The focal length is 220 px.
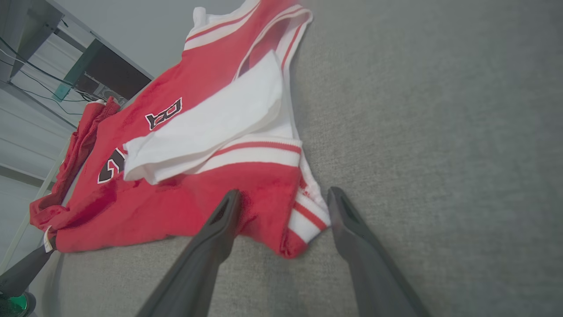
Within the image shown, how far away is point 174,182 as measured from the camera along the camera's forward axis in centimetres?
15.3

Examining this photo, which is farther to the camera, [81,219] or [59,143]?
[59,143]

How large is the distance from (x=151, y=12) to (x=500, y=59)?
2.397 ft

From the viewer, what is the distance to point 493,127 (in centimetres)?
7.4

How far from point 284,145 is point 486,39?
3.89 inches

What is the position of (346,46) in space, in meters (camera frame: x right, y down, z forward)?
(0.041, -0.067, 0.133)

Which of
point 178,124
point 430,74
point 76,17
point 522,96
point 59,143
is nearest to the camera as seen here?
point 522,96

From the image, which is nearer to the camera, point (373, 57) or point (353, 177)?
point (353, 177)

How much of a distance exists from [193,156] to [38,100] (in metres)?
1.31

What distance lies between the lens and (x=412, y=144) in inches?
3.40

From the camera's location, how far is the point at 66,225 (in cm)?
23.3

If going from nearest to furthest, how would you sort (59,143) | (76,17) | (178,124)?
(178,124) → (76,17) → (59,143)

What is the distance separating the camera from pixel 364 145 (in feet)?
0.32

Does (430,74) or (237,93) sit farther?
(237,93)

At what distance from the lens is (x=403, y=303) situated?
2.16 inches

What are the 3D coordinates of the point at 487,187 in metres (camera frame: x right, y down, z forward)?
(0.067, 0.010, 0.068)

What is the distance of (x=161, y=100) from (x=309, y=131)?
211 mm

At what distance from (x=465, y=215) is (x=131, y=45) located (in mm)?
841

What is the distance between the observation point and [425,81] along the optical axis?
9.5 centimetres

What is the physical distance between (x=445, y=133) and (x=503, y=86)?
1.07 inches

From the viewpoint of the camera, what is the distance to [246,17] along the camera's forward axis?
0.689 feet

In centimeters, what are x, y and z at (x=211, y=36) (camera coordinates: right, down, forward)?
(-7.5, -12.9, 23.2)

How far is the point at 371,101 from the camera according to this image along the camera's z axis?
10.5 centimetres
